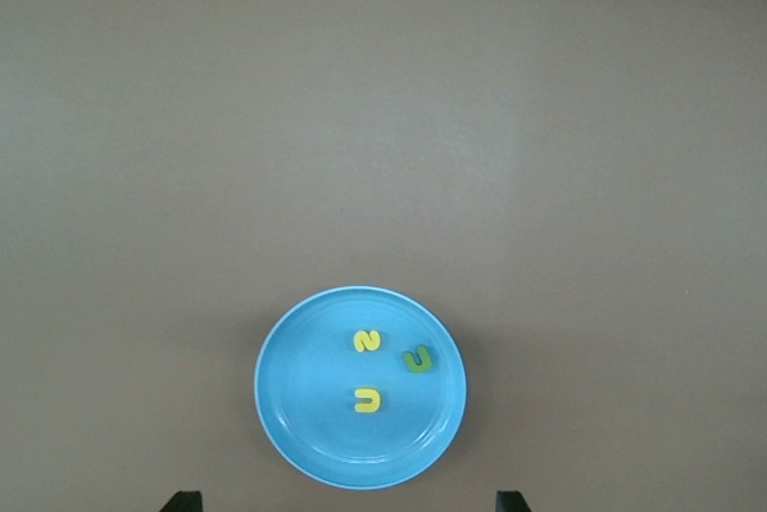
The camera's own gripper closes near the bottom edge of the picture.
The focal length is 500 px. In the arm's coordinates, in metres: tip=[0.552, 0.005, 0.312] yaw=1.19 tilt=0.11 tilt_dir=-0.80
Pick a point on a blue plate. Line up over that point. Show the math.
Blue plate: at (362, 379)
Where the gripper would land: (386, 318)
Offset right in the image ≈ -0.023 m
Offset up in the image ≈ -0.060 m
Image right, in the arm's axes = (cos(yaw), sin(yaw)) = (cos(1.19), sin(1.19)) = (0.372, 0.928)
Image up, in the arm's axes = (-sin(yaw), cos(yaw)) = (-0.928, 0.372)
Move = offset right × image right + offset up × image up = -0.023 × (0.372, 0.928) + (-0.060) × (-0.928, 0.372) = (0.047, -0.044) m
Goal = tip + move = (0.552, 0.005) + (0.047, -0.044) = (0.599, -0.039) m
Distance to move = √(0.047² + (-0.044)²) = 0.064 m
Already lined up (within 0.02 m)? 0.064 ≥ 0.02, so no
